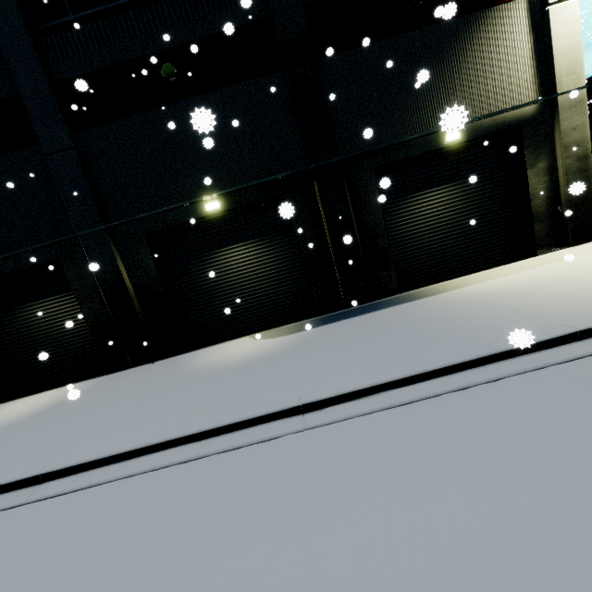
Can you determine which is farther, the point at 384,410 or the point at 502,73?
the point at 502,73

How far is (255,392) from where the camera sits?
619 cm

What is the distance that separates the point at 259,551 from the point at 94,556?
2238 millimetres

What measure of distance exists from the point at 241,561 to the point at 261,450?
1.66 m

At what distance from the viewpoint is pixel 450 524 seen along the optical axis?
2.92 metres

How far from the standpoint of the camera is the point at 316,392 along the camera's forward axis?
5441 mm

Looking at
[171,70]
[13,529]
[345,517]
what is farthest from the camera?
[171,70]

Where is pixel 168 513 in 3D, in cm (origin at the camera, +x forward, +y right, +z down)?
(404, -173, 297)

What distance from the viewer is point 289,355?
767 cm

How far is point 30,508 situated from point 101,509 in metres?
1.62

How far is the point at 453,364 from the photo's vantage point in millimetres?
5203

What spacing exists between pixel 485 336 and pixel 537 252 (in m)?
7.02

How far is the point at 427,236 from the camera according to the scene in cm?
1058

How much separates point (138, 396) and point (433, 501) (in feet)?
24.0

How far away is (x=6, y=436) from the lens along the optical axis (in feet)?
25.1

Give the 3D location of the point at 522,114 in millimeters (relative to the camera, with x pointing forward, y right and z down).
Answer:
(9586, 7324, -5886)

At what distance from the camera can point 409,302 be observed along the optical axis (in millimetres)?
9273

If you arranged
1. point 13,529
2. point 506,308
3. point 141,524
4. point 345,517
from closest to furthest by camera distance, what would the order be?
point 345,517 → point 141,524 → point 13,529 → point 506,308

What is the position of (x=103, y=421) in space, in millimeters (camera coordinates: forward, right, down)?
(6918, -4507, 2929)

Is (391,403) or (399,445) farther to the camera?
(391,403)

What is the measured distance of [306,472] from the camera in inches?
160

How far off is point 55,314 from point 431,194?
14.2 meters

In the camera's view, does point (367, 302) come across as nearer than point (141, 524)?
No
